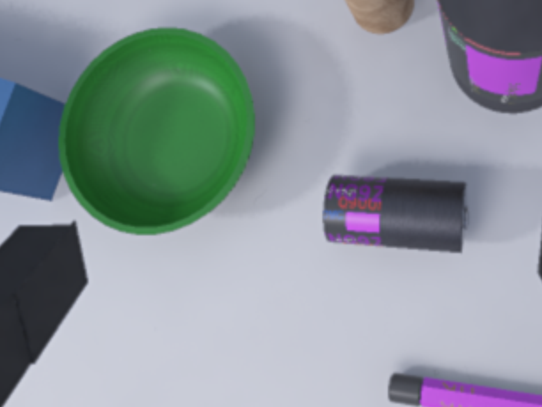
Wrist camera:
To line the gripper up with the pencil, it should move 6 cm right and 8 cm down.
Measured left/right from the fingertips, the bowl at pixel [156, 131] sits 7 cm left.
In this image, the battery at pixel [395, 213] sits on the gripper's right.
